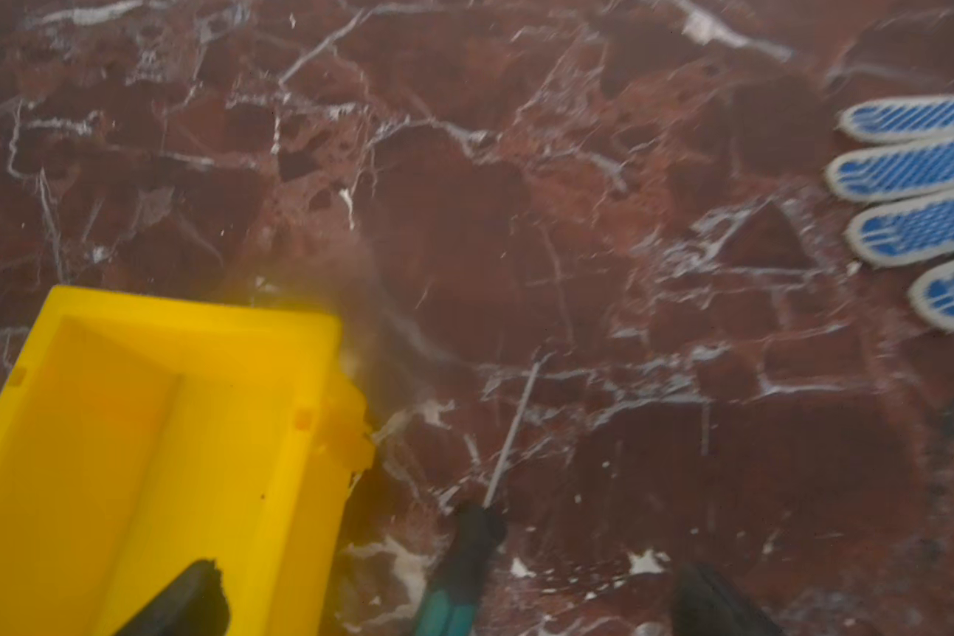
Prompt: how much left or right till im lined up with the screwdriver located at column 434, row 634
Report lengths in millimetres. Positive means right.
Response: -6

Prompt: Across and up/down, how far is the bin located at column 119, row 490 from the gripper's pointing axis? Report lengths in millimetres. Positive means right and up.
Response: (-153, -87)

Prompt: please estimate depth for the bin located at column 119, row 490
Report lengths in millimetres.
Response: 228

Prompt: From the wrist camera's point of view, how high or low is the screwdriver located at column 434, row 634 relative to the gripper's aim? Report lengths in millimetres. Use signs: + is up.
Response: -93

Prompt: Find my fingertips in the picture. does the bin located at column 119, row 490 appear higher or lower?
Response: higher

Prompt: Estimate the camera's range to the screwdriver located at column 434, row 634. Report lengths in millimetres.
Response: 179

